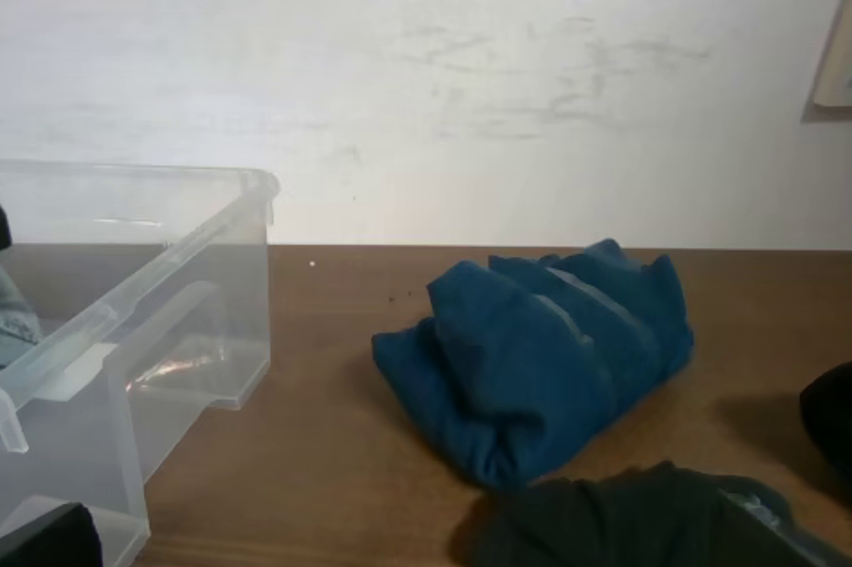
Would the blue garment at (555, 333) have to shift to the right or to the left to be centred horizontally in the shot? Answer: left
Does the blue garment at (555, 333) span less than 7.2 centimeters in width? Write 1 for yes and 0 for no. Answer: 0
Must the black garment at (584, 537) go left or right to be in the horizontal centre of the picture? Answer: left
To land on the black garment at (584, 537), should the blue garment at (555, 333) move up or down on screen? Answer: down
